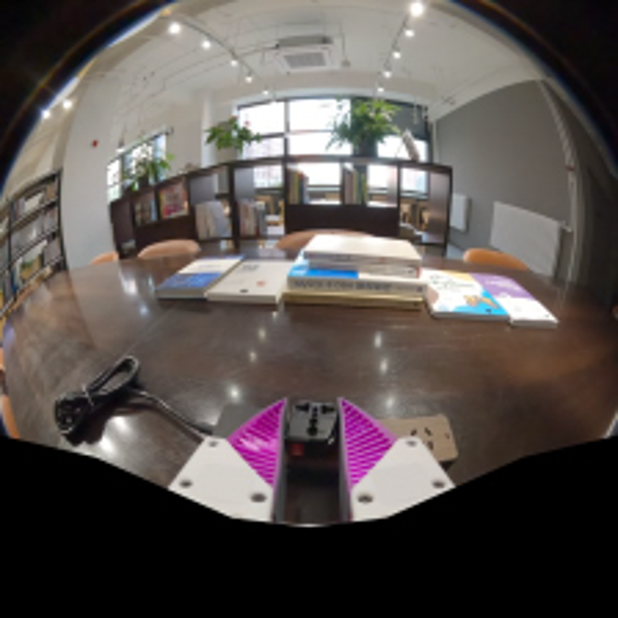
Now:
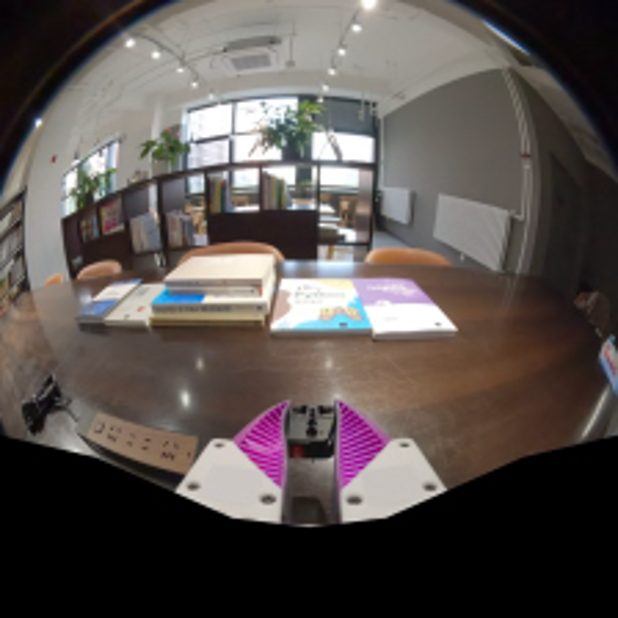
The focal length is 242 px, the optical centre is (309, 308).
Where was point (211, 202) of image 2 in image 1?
[289, 192]
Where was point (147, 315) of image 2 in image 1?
[277, 290]
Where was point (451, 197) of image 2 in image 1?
[506, 205]
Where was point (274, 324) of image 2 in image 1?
[434, 306]
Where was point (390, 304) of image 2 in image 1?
[510, 297]
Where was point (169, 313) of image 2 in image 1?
[313, 287]
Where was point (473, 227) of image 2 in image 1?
[527, 237]
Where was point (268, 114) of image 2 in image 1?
[343, 110]
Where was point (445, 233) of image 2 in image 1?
[501, 241]
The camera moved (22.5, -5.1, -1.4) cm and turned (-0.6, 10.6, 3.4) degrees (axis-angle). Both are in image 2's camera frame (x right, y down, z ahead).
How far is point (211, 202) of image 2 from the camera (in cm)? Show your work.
Same point in image 1: (289, 192)
Lens distortion: too large to triangulate
Depth by eye ≈ 149.2 cm
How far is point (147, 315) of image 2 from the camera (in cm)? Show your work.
Same point in image 1: (277, 290)
Lens distortion: too large to triangulate
Depth by eye ≈ 47.5 cm
